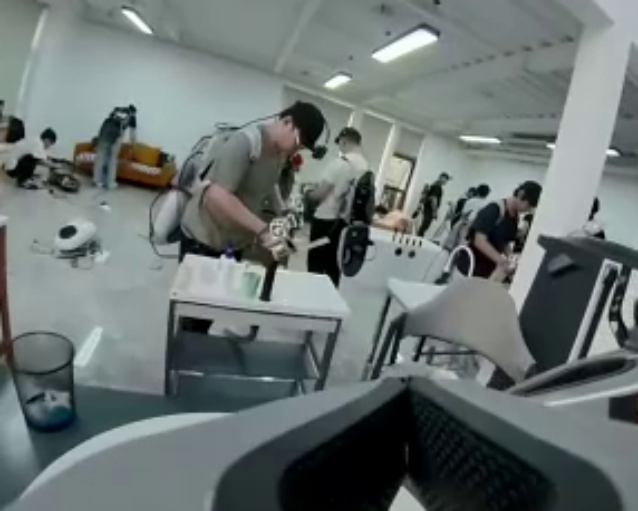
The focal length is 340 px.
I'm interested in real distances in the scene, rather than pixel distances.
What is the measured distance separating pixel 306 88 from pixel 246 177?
12.193 feet

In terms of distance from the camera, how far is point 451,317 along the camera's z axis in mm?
1205

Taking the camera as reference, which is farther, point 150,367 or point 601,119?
point 150,367

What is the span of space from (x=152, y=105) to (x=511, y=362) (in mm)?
5704

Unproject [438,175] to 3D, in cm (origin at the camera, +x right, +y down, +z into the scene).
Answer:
(173.1, -118.5, 463.5)

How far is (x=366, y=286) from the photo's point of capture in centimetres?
414.9

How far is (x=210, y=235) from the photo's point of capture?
173.2 centimetres

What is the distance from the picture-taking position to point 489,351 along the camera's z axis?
1.102 m

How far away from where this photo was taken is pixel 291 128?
5.252 ft

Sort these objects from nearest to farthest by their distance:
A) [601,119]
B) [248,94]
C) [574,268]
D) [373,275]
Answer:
[574,268] → [601,119] → [373,275] → [248,94]

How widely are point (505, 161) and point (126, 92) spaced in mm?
5952

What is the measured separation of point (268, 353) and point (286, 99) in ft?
14.573

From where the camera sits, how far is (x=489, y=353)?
1099 millimetres

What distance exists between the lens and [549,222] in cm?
161.6

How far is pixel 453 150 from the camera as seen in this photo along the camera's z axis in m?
4.534

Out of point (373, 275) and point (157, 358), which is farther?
point (373, 275)

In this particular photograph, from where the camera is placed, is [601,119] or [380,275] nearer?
[601,119]

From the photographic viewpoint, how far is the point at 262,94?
195.29 inches

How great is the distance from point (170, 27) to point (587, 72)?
212.79 inches

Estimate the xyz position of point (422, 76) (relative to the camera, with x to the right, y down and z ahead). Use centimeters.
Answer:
(129.7, -238.7, 393.3)

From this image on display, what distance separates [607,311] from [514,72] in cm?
274.0

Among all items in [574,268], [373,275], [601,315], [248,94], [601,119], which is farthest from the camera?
[248,94]

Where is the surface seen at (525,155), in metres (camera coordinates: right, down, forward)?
(3.030, -1.484, 4.216)
